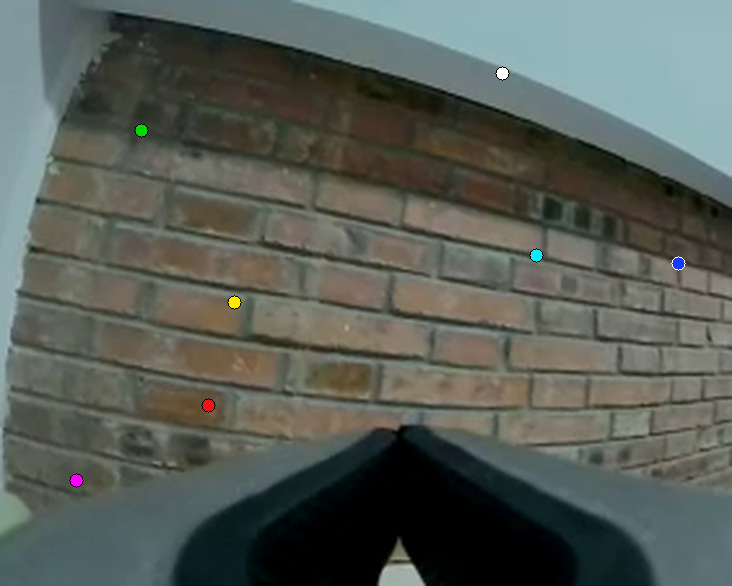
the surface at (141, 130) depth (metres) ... 0.445
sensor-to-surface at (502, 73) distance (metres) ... 0.416
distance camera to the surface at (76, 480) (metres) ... 0.423
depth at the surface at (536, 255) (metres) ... 0.576
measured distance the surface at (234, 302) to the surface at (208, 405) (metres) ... 0.131
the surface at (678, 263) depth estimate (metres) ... 0.664
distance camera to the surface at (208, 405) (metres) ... 0.465
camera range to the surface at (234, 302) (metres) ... 0.474
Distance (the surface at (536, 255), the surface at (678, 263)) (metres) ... 0.386
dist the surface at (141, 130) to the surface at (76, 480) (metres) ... 0.450
